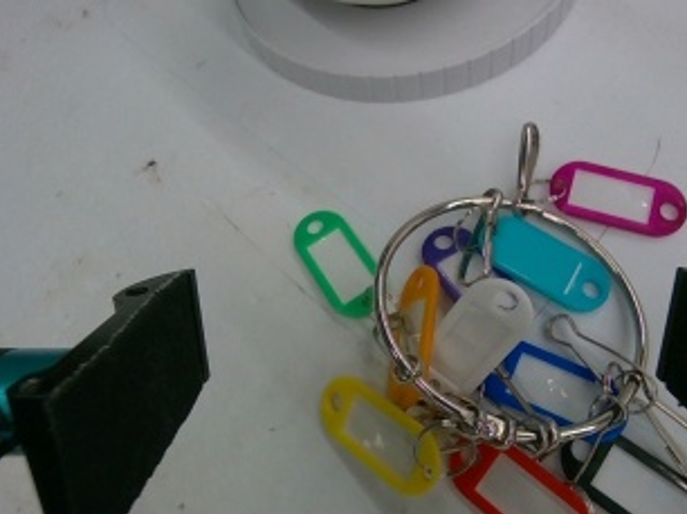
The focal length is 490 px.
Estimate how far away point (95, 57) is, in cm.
24.4
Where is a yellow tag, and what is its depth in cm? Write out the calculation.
Location: (371, 427)
Opposite edges: (325, 388), (437, 482)
Apparent span = √((437 - 325)² + (482 - 388)²) = 146 px
Physical span ≈ 4.7 cm
Depth = focal length × physical span / apparent span = 490 × 4.7 / 146 = 15.8 cm
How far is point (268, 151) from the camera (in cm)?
20.8
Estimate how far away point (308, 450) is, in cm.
16.2
